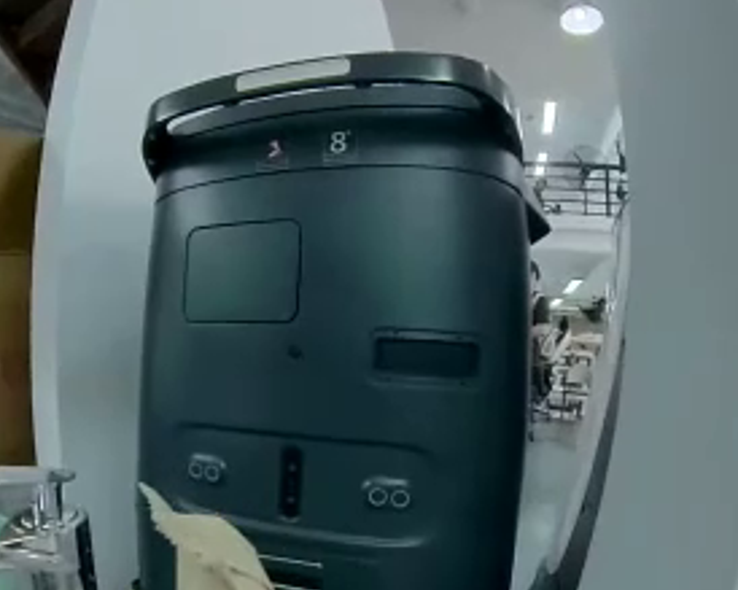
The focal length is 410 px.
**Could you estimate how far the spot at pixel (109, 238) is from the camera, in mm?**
680

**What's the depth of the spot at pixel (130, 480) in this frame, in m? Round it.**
0.66

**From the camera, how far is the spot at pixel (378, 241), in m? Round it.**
0.48

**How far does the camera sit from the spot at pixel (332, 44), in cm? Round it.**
182

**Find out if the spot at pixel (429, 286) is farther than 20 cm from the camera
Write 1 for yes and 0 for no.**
1

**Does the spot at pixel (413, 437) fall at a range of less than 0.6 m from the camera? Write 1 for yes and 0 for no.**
1

